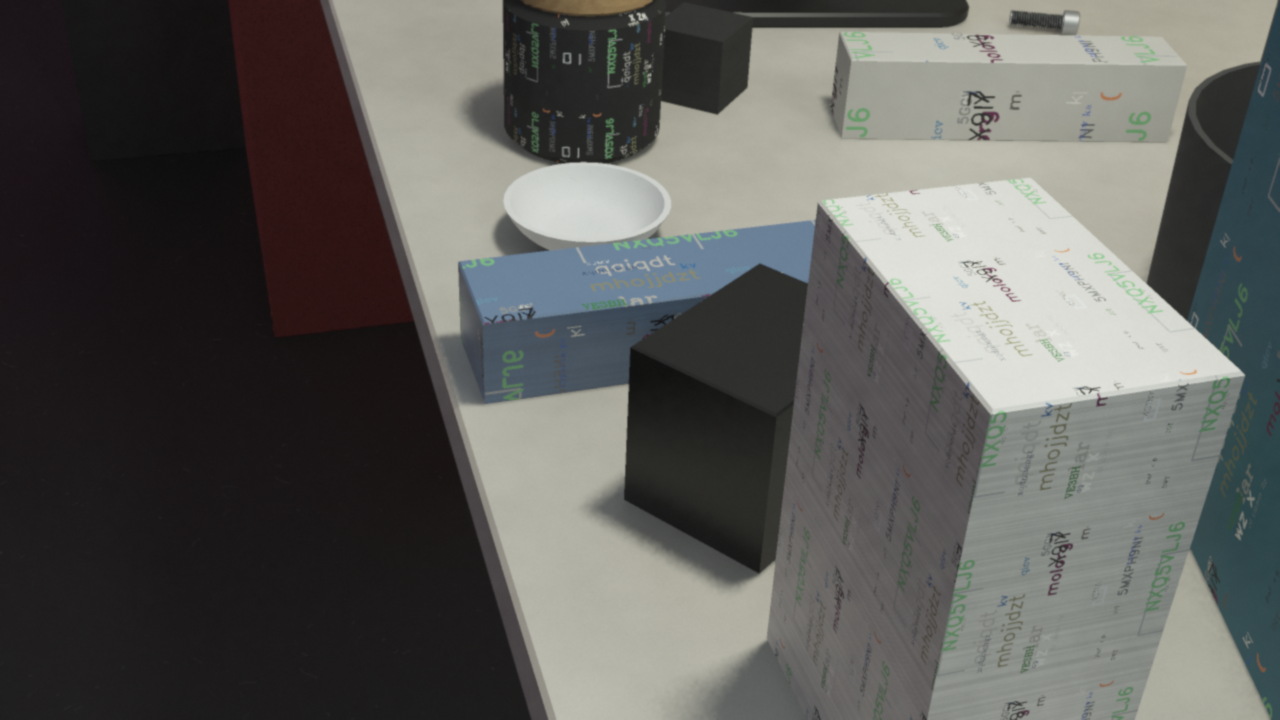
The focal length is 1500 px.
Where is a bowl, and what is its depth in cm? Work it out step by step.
Location: (586, 205)
Edge pixels: (508, 212), (668, 194)
Span in pixels = sqrt((668 - 508)**2 + (212 - 194)**2) = 161 px
Physical span ~ 7.6 cm
Distance from the camera = focal length * physical span / span in pixels = 1500 * 7.6 / 161 = 70.8 cm
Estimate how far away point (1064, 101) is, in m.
0.81
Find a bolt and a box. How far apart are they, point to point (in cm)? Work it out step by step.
Bolt: pixel (1048, 20), depth ~ 94.4 cm
Box: pixel (718, 415), depth ~ 49.8 cm
Difference in the image plane ~ 32.7 cm
Depth difference = 94.4 - 49.8 = 44.6 cm
Distance = sqrt(difference in the image plane**2 + depth difference**2) = sqrt(32.7**2 + 44.6**2) = 55.3 cm
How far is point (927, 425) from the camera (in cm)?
35.5
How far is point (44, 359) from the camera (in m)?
2.19
